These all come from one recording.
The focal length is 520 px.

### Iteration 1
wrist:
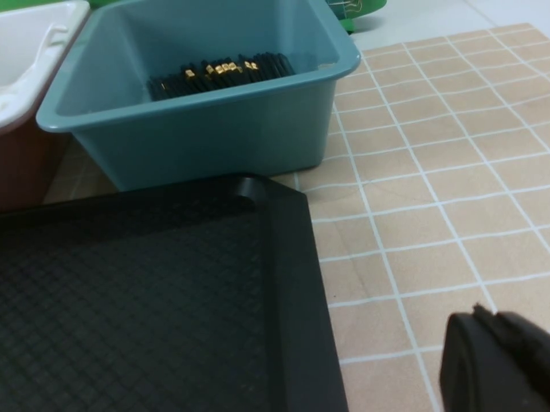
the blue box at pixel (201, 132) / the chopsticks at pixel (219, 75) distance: 0.220 m
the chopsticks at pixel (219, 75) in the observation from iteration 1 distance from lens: 0.585 m
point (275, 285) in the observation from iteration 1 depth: 0.291 m

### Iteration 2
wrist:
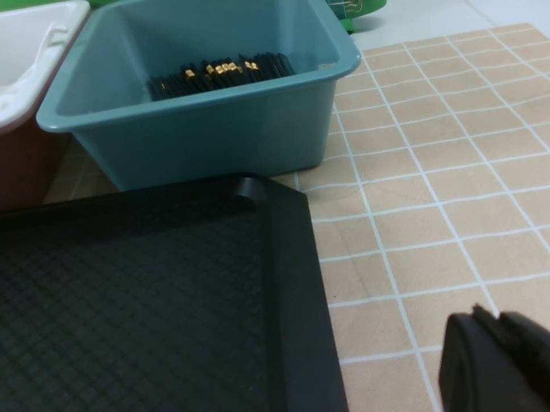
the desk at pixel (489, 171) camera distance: 0.401 m
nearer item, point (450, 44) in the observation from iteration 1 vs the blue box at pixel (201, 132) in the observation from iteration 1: the blue box at pixel (201, 132) in the observation from iteration 1
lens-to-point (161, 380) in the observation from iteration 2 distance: 0.282 m
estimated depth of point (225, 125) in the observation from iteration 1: 0.383 m
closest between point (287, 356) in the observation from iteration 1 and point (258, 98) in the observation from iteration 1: point (287, 356) in the observation from iteration 1
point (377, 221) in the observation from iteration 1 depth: 0.374 m
